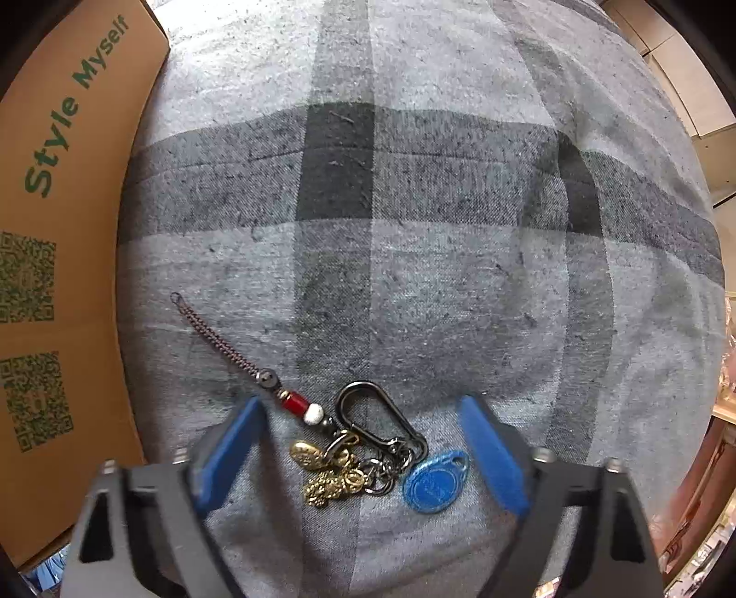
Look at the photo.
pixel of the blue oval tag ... x=435, y=481
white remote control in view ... 0
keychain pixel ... x=364, y=442
